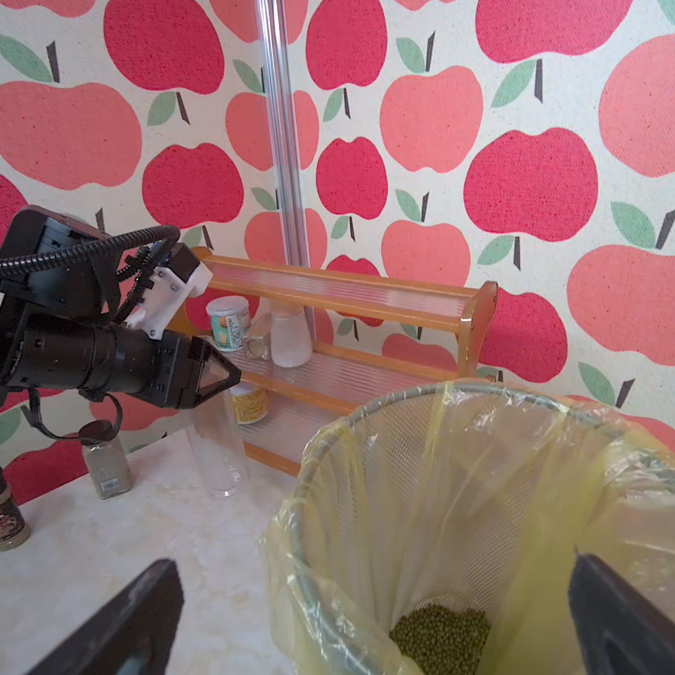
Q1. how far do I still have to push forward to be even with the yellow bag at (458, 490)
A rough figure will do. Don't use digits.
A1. Two hundred two millimetres

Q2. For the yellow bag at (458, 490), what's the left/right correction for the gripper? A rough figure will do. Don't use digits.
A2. Right seventy-four millimetres

